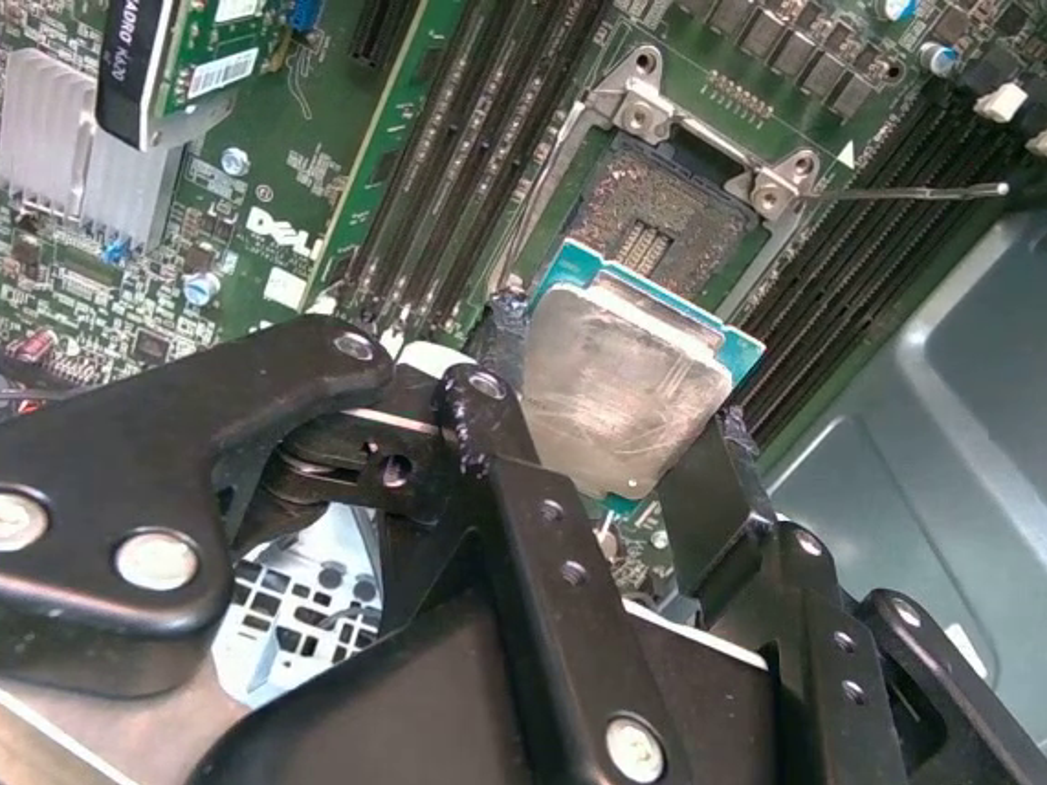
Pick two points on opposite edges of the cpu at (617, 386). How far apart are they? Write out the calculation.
Real span ≈ 4.1 cm
Edge pixels: (526, 336), (700, 431)
Span in the image = sqrt((700 - 526)^2 + (431 - 336)^2) = 198 px
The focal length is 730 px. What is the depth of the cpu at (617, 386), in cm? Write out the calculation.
Distance = focal length * real span / span in the image = 730 * 4.1 / 198 = 15.1 cm
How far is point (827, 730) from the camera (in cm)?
7.6
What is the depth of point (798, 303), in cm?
23.8
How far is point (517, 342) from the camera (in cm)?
13.2
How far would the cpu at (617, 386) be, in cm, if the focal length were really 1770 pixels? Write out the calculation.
Distance = focal length * real span / span in the image = 1770 * 4.1 / 198 = 36.7 cm
